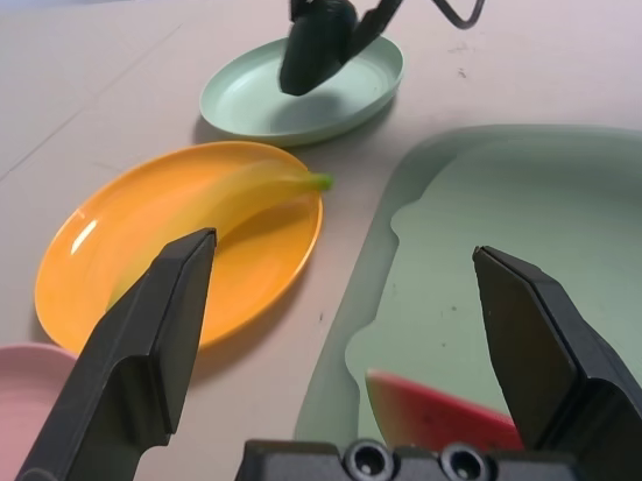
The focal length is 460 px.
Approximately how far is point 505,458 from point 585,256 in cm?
21.4

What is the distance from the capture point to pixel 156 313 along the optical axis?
86mm

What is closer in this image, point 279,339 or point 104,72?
point 279,339

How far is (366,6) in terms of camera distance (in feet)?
1.924

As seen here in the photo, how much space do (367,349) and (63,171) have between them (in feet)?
1.133

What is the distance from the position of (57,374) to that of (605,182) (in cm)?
32.2

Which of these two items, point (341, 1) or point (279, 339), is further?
point (341, 1)

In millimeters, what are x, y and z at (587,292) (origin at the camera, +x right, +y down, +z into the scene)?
(130, 26, 227)

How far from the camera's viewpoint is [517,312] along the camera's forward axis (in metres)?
0.103

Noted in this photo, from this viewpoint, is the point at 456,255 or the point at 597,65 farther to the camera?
the point at 597,65

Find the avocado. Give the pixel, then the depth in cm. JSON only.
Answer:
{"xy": [317, 43], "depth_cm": 37.3}

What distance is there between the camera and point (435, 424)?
0.140 metres

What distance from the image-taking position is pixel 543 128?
12.93 inches

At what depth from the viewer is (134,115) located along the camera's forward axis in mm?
474

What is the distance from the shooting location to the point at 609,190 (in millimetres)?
272

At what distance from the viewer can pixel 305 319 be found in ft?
0.804

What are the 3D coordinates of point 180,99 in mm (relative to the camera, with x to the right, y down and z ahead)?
(-150, -150, 480)

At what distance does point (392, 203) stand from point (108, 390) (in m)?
0.247
